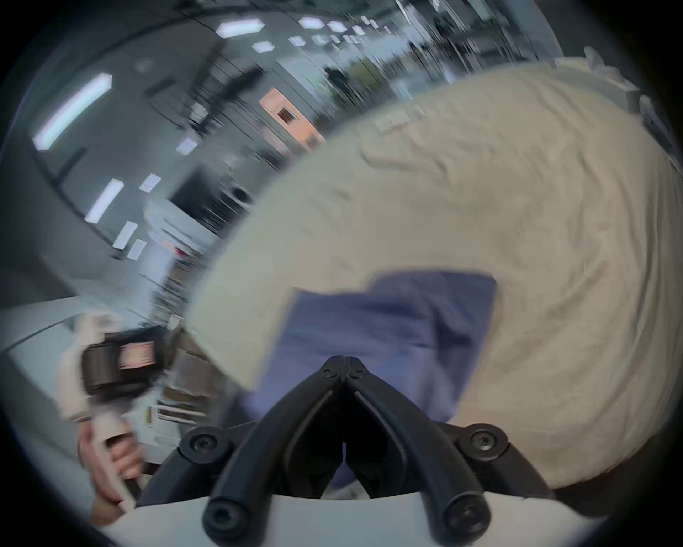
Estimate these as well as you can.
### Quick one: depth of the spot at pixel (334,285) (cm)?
about 28.6 centimeters

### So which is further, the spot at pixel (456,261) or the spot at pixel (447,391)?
the spot at pixel (456,261)

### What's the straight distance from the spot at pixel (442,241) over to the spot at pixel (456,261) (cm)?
about 3.4 centimeters

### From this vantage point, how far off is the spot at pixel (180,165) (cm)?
about 471.3 centimeters

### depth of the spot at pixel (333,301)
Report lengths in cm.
about 25.5 centimeters

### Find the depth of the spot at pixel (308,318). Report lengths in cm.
about 27.0 centimeters

